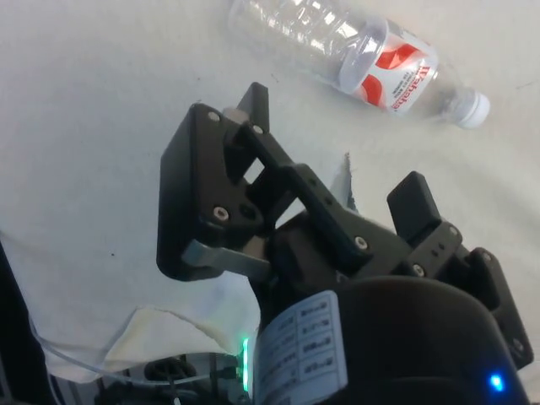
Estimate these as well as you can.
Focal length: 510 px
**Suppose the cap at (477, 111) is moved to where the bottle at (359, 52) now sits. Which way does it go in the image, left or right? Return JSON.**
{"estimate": "left"}

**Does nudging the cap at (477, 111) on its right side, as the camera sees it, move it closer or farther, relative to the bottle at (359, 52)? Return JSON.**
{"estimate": "closer"}

